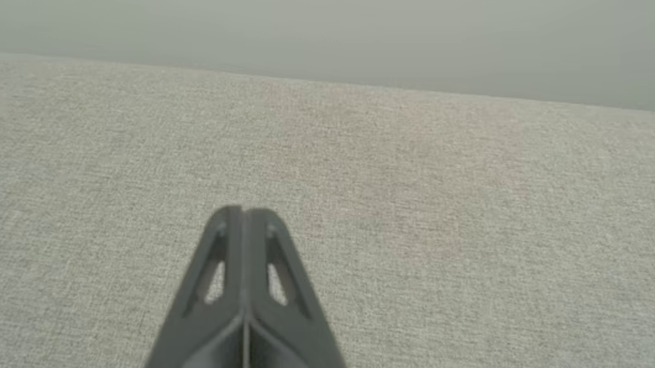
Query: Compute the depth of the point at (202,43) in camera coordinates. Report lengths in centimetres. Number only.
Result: 66.5
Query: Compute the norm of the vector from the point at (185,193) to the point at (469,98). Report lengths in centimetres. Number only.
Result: 24.8
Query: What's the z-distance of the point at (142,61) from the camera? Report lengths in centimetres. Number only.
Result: 68.1
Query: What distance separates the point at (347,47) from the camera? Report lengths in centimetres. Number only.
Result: 65.8
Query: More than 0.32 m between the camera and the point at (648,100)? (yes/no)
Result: Yes.
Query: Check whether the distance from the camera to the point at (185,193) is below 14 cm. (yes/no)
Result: No.
